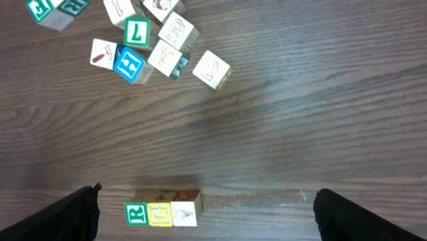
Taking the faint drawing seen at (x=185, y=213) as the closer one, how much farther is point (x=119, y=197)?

5 cm

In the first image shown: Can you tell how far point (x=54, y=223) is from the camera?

7 cm

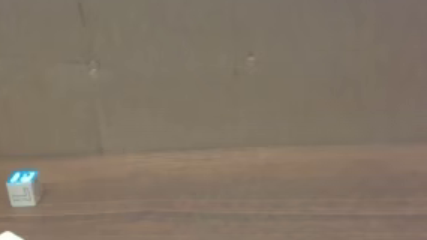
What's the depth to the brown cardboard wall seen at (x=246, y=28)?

59 cm

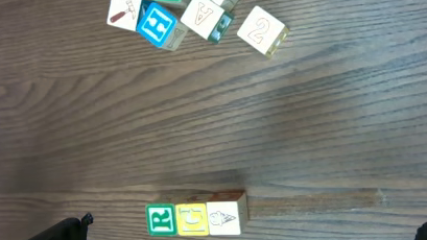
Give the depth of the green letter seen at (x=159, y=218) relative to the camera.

33 cm

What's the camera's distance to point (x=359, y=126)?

28 cm

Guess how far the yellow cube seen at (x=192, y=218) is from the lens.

31 cm

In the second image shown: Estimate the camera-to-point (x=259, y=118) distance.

63 cm

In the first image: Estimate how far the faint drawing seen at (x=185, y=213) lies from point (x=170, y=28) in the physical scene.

21 cm

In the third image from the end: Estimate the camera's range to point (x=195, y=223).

25 cm

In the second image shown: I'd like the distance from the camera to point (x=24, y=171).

51 cm

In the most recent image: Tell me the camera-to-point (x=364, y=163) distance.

29 cm

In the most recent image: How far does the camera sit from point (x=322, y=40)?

29 cm

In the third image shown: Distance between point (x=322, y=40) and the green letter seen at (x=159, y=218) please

22 cm

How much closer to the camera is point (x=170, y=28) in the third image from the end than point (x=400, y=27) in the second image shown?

36 cm

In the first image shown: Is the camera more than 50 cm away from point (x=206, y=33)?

no

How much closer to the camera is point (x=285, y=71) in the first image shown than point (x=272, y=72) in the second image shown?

36 cm

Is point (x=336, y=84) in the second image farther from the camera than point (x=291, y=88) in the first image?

yes

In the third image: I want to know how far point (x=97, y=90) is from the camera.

37 cm

